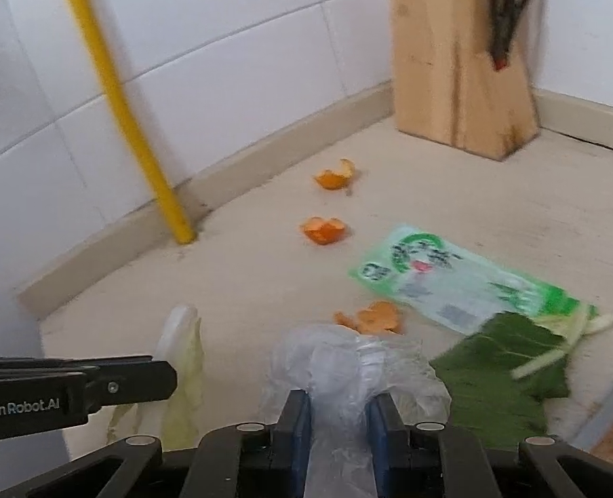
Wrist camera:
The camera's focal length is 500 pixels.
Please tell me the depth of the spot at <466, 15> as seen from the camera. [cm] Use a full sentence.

The spot at <466, 15> appears at a camera distance of 40.5 cm.

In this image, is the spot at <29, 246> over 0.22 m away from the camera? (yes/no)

Yes

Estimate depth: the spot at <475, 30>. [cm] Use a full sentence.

Relative to the camera, the spot at <475, 30> sits at a depth of 41.2 cm.

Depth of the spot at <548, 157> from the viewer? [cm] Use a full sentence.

The range from the camera to the spot at <548, 157> is 45.5 cm.

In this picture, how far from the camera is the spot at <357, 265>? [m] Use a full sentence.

The spot at <357, 265> is at a depth of 0.406 m.

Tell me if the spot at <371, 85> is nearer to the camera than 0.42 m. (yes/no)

No

